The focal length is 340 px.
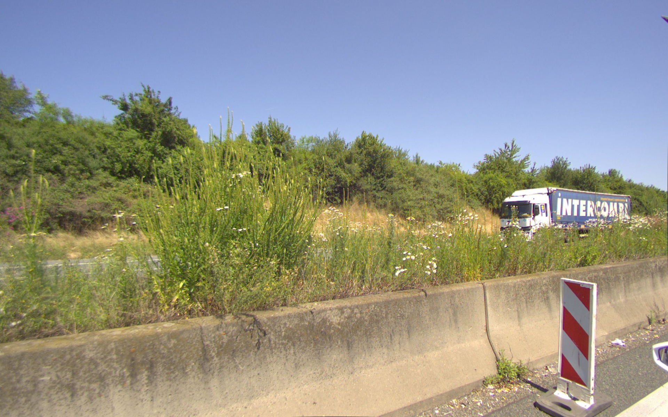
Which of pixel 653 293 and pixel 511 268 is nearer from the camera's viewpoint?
pixel 511 268

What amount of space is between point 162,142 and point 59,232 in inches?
399

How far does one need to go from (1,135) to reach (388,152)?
2938cm

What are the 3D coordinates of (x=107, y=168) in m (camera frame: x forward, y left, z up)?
(23.12, 15.47, 2.80)

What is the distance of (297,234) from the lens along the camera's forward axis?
3024 mm

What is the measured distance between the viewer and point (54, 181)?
1995 centimetres

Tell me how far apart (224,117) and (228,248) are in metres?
1.11

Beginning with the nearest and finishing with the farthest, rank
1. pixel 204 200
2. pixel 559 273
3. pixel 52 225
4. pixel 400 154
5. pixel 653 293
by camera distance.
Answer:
1. pixel 204 200
2. pixel 559 273
3. pixel 653 293
4. pixel 52 225
5. pixel 400 154

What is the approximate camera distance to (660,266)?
5.63 meters

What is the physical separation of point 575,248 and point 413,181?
1252 inches

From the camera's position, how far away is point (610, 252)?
18.1 ft

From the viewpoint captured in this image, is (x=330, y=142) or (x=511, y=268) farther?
(x=330, y=142)

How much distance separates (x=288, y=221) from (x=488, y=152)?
161 ft

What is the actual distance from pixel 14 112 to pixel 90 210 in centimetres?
1134

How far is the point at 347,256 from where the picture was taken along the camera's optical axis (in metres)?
3.53

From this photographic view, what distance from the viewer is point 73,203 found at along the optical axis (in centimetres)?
1925

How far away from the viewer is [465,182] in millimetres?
41212

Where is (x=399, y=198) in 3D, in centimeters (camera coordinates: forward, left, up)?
(3359, -618, 116)

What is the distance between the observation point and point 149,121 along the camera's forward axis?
958 inches

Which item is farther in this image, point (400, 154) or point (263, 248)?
point (400, 154)

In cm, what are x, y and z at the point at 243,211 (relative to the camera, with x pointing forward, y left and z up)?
(299, 81, 0)

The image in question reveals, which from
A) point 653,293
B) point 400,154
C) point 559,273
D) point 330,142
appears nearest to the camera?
point 559,273

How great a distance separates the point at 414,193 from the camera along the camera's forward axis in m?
33.9
